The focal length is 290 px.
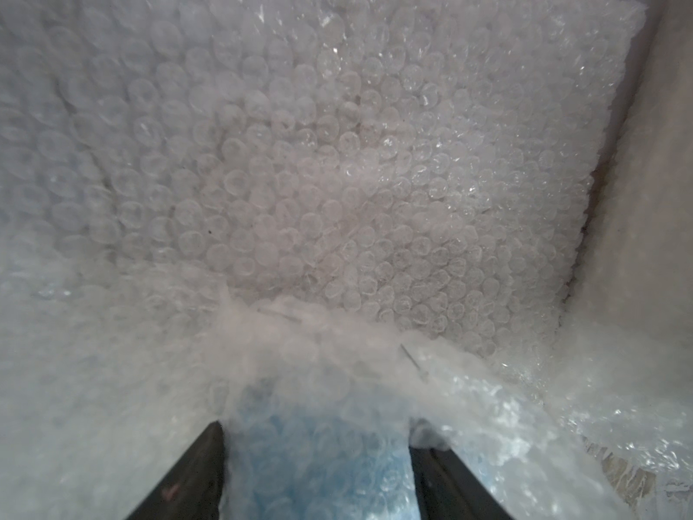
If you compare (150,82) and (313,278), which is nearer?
(150,82)

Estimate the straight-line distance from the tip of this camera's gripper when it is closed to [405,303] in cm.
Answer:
6.9

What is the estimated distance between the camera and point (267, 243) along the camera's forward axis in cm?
11.5

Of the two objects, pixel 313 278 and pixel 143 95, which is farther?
pixel 313 278

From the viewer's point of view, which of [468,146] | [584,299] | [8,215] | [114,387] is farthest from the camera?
[584,299]

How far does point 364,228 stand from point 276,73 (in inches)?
2.60

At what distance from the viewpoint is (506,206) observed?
0.159 meters

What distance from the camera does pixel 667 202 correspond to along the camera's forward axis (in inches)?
5.85

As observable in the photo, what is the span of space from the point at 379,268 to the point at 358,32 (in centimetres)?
9.0

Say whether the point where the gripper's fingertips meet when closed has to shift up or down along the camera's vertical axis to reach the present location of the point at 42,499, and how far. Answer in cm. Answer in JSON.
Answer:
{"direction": "down", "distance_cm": 3.3}

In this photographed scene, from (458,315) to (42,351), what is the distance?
17.7 cm

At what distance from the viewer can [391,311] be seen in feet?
0.465

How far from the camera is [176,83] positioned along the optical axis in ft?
0.312

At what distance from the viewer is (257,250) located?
114mm

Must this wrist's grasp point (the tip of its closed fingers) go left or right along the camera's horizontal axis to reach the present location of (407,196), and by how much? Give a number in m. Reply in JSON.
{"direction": "right", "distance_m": 0.035}

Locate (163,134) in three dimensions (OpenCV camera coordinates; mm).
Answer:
(-63, -41, 96)

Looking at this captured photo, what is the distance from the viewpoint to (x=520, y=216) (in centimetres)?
16.4

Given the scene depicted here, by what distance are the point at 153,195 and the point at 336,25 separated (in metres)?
0.091

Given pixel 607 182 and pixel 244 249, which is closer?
pixel 244 249

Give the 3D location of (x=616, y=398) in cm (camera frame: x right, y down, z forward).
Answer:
(13.6, 6.6, 15.8)

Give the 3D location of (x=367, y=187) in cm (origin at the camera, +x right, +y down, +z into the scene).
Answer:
(0.8, -2.9, 12.8)

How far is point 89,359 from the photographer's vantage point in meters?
0.098

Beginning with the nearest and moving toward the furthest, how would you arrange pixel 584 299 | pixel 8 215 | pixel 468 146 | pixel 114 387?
pixel 8 215
pixel 114 387
pixel 468 146
pixel 584 299

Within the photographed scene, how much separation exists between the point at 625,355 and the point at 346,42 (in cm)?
18.8

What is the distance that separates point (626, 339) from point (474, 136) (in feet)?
0.391

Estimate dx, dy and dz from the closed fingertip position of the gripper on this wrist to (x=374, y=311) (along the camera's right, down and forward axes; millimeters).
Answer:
(20, -28, 44)

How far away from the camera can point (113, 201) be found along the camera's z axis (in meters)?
0.093
